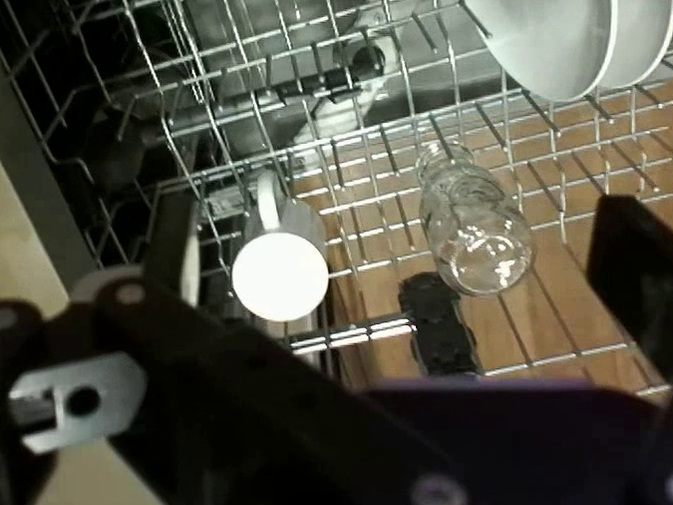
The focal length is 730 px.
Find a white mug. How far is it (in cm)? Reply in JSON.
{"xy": [281, 266], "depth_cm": 61.8}
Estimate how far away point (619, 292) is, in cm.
14.8
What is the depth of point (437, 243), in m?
0.57
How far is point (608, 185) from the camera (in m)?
0.71
